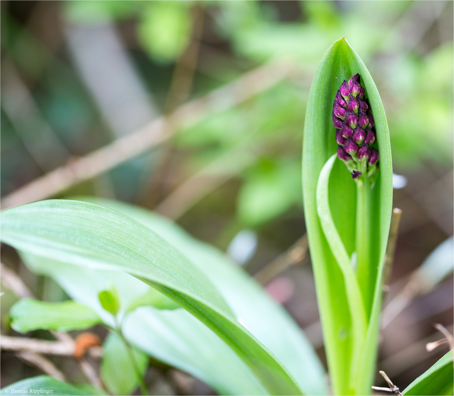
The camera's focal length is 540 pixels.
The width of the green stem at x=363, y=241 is 0.006 metres.
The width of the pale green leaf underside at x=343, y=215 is 0.038 metres.
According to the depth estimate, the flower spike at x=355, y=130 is 0.219 metres from the camera.
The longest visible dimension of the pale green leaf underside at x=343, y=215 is 0.158 metres.
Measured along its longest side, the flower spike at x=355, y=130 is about 0.041 metres.
